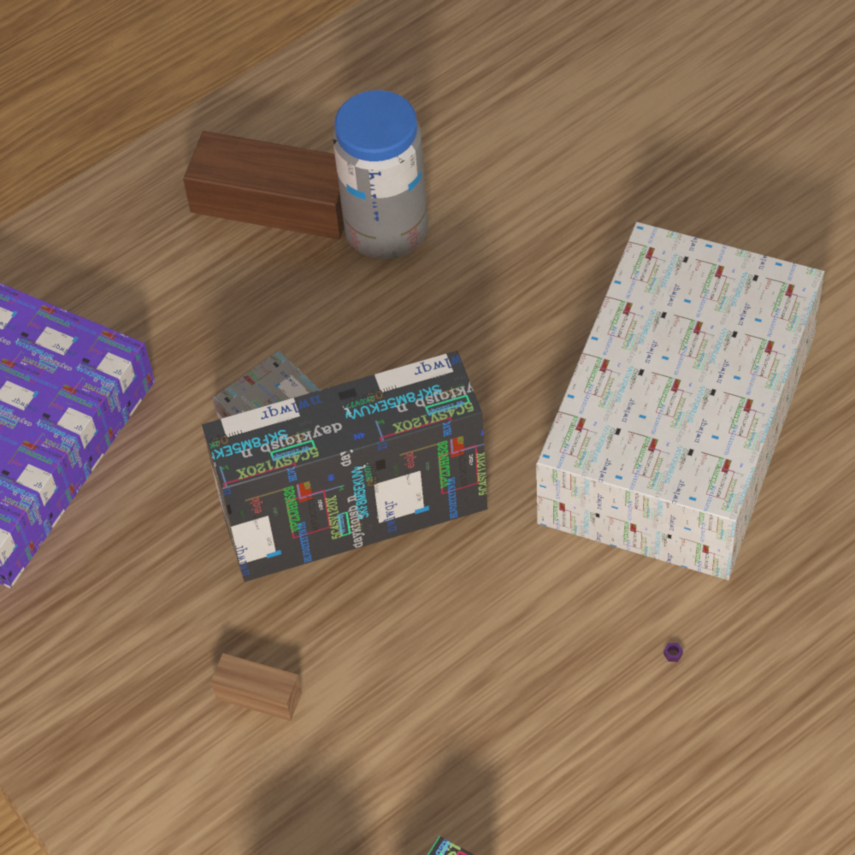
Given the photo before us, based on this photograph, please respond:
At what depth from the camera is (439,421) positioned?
1.73m

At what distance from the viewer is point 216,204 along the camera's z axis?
6.594 ft

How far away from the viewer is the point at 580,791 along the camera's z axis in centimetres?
171.3

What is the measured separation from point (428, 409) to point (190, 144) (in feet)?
1.54

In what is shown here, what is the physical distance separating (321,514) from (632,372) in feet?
0.88

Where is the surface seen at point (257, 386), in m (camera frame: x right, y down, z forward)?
(-0.139, -0.033, 1.892)

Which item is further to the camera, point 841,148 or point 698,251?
point 841,148

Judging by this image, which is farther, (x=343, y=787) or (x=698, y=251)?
(x=698, y=251)

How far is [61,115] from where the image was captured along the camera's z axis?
3037 mm

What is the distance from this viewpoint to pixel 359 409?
173.8cm

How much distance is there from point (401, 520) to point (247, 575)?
0.13 m

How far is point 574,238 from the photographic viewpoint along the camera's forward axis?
2.00 m

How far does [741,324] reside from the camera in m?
1.82

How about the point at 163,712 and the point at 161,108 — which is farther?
the point at 161,108

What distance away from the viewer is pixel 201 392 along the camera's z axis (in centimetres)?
192.6

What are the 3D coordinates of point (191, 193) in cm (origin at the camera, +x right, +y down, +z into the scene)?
(-20.5, -20.3, 200.6)

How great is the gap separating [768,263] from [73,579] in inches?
24.01

